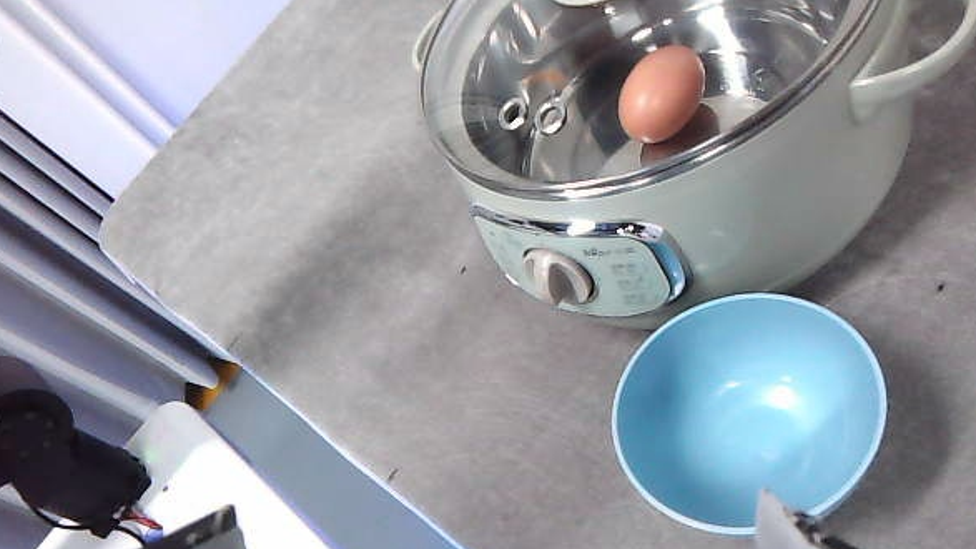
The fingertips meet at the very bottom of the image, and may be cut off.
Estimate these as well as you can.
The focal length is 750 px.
Input: Fingertips to the lid at pixel x=526, y=70, what's the distance?
Output: ~37.8 cm
Input: Tell me whether the hand should shift up or down, as the wrist camera sees it, to point at the egg at pixel x=659, y=95.
Output: Up
Input: Would a 50 cm advance of the TCP along its approach vector fall short of the bowl at pixel x=755, y=391? Answer yes or no.
Output: No
Input: How much do the fingers need to go left or right to get in line with the bowl at pixel x=755, y=391?
Output: 12.8 cm right
Input: What distance along the pointing axis separates the jaws from the egg at pixel x=659, y=95?
Output: ~32.5 cm
